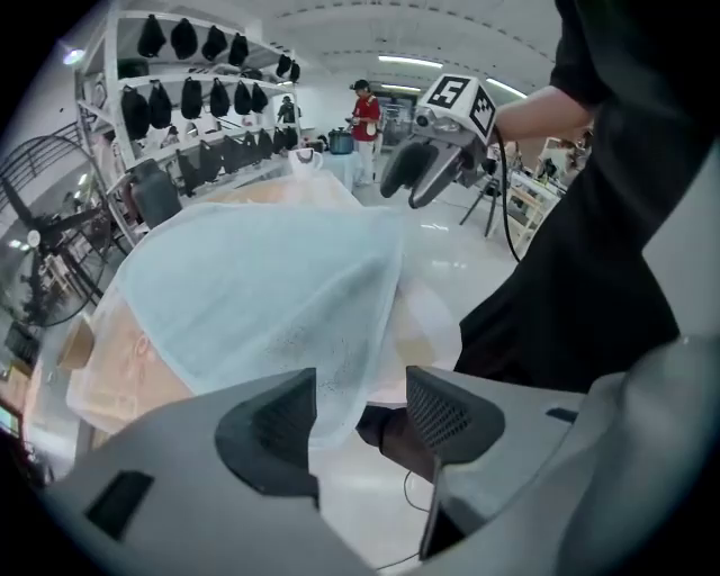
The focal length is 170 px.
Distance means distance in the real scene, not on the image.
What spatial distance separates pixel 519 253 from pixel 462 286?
1.020 metres

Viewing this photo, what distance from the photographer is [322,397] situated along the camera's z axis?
113 millimetres

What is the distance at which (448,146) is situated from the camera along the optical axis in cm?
17.1

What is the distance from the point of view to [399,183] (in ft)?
0.759

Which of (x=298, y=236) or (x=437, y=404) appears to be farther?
(x=298, y=236)

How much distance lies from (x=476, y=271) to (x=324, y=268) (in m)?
1.607

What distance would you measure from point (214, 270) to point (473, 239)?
222.2 cm

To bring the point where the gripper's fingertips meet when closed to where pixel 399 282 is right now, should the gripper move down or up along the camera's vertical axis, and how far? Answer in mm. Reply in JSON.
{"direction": "up", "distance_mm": 56}

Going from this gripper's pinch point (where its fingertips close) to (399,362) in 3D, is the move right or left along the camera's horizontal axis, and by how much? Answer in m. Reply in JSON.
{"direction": "right", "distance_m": 0.024}

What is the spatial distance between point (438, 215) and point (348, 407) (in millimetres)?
2484

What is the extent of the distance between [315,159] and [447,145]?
1.456ft

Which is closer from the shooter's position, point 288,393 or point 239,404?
point 239,404

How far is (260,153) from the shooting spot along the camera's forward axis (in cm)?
111.8

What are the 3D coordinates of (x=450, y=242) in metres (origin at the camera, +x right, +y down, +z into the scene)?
(0.948, -0.454, 1.670)

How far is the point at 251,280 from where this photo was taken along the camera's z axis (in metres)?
0.190

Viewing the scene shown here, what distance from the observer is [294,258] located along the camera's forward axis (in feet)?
0.717

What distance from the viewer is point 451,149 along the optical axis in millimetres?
167

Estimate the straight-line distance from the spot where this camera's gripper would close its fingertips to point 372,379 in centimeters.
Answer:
2.5

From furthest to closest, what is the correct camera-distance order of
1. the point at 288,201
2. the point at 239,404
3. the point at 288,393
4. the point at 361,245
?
the point at 288,201 > the point at 361,245 > the point at 288,393 > the point at 239,404

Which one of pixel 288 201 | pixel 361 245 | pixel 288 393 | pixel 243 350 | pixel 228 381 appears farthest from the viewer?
pixel 288 201

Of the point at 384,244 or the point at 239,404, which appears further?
the point at 384,244

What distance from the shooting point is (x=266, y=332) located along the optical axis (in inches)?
5.76

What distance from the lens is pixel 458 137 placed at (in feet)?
0.524

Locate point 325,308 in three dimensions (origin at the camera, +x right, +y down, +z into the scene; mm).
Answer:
(-36, 24, 166)

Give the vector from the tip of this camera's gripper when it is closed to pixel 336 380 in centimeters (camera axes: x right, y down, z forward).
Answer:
(-2.8, 2.2, 1.2)

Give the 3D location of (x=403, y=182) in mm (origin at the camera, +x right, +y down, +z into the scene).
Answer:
(63, -155, 231)

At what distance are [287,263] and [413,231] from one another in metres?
1.827
